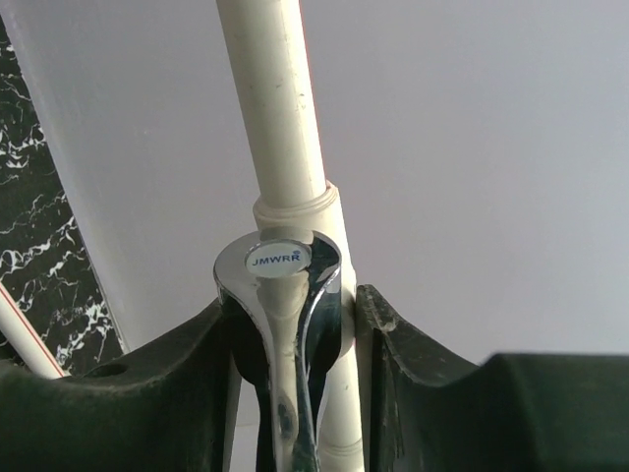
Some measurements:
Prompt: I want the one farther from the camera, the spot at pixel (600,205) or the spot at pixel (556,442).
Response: spot at pixel (600,205)

